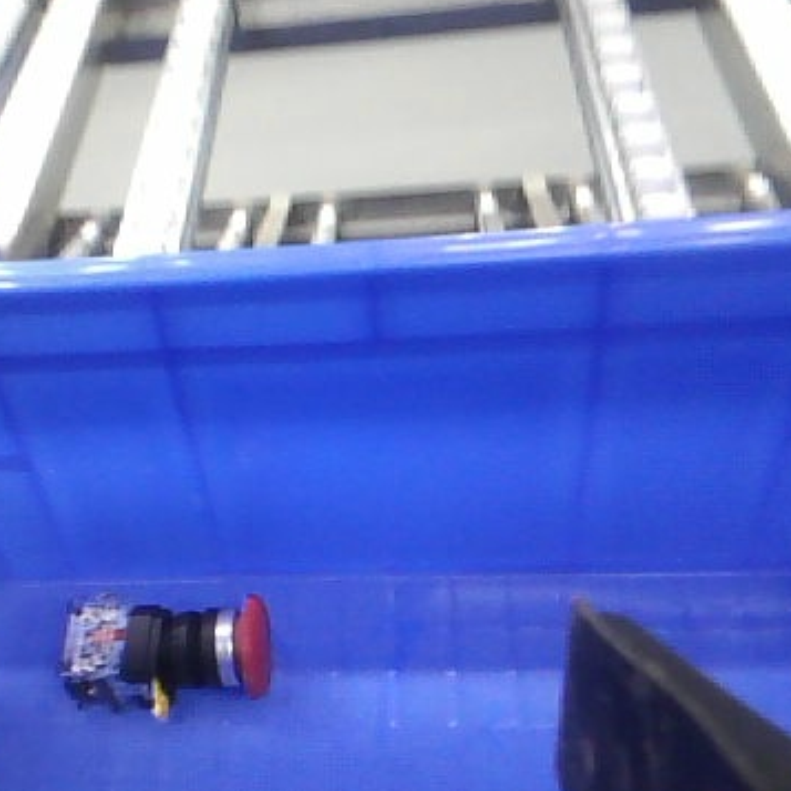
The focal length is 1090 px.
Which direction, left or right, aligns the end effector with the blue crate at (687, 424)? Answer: right
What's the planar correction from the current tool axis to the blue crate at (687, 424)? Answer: 0.144 metres to the right, then 0.064 metres down
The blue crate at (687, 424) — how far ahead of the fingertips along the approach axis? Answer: 0.248 metres
